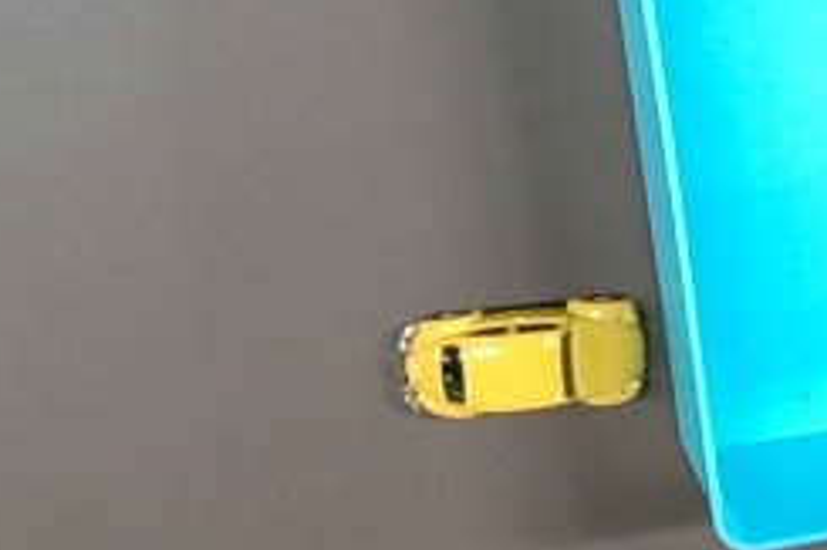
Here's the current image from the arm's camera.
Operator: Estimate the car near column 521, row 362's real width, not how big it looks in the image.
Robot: 4.6 cm
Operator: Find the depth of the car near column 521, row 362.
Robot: 57.4 cm
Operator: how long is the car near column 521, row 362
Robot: 11.0 cm
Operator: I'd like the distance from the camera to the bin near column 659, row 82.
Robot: 50.0 cm
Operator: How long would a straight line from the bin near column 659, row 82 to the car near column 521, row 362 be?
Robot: 14.1 cm
